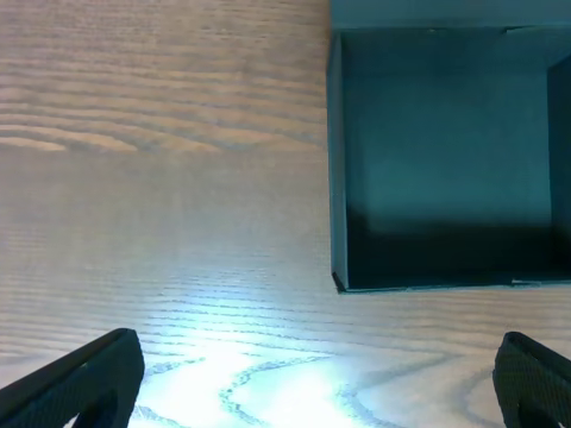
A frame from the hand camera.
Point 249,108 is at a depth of 34.2cm.
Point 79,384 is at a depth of 7.5cm.
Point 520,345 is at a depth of 8.1cm.
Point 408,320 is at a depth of 33.4cm.
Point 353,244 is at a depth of 33.7cm.
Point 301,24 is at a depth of 33.9cm.
